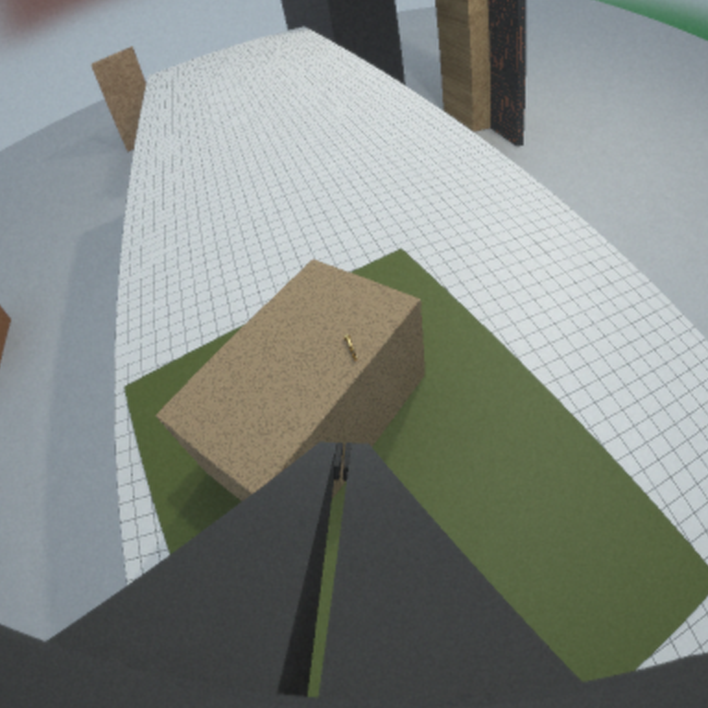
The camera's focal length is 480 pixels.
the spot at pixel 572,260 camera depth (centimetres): 49.9
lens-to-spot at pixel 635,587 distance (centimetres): 28.1
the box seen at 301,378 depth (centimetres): 32.6
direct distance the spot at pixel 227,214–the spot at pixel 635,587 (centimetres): 66.3
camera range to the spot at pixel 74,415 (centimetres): 127.1
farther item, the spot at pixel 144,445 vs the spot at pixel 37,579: spot at pixel 37,579
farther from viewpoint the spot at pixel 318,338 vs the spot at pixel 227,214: spot at pixel 227,214
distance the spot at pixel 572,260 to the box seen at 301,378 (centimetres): 35.6
